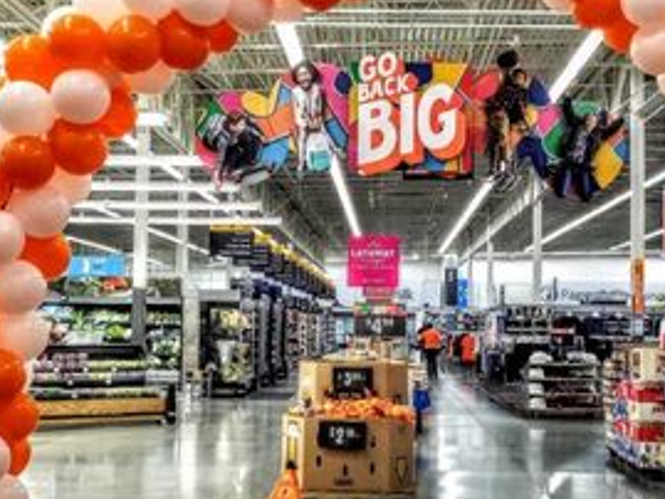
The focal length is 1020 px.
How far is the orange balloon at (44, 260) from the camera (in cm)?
429.7
